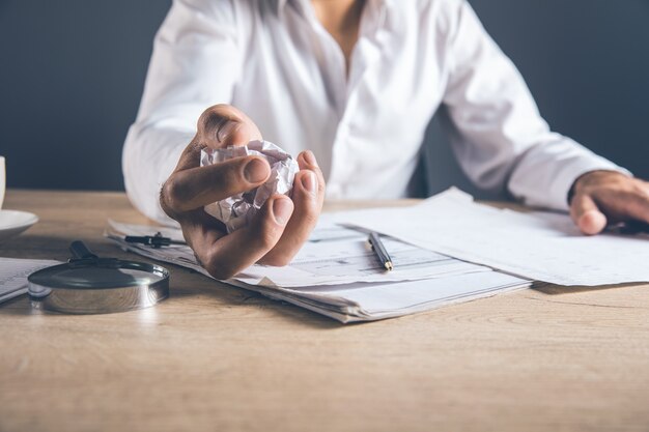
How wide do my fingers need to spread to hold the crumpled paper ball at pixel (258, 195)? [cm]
about 6.3 cm
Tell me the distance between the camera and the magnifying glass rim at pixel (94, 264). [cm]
about 67.6 cm
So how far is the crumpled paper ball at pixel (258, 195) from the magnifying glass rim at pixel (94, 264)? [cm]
about 11.6 cm
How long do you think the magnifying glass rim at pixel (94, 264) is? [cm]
about 9.0 cm
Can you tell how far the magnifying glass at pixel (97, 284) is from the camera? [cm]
about 64.0 cm
